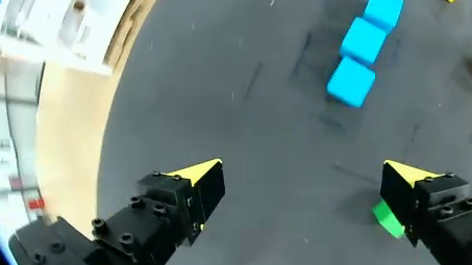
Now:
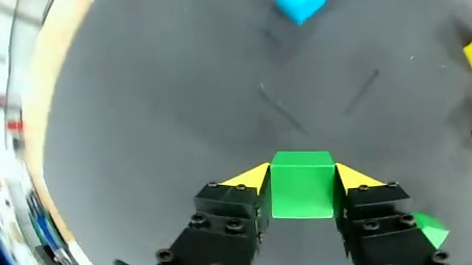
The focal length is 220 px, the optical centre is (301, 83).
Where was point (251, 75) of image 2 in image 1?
[327, 157]
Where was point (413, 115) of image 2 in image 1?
[447, 146]
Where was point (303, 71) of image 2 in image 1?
[366, 142]
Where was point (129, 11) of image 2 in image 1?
[173, 120]
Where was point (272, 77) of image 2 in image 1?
[344, 154]
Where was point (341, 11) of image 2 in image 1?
[382, 86]
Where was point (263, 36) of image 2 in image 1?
[327, 125]
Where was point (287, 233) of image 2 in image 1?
[378, 251]
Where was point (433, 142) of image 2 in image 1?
[463, 158]
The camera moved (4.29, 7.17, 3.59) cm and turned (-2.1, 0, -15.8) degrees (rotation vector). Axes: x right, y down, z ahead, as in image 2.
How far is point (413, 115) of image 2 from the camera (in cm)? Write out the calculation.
In image 1: (447, 146)
Lens distortion: too large to triangulate
Estimated depth ≈ 15.1 cm
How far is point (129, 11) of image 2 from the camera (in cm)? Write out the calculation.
In image 1: (173, 120)
Lens distortion: too large to triangulate
Estimated depth ≈ 17.7 cm
